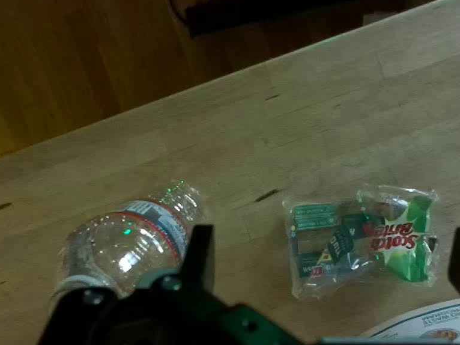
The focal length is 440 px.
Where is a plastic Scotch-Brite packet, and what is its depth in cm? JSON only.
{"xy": [358, 239], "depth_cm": 34.2}
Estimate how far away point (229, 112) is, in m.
0.363
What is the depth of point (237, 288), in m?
0.391
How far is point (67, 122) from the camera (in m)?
1.283
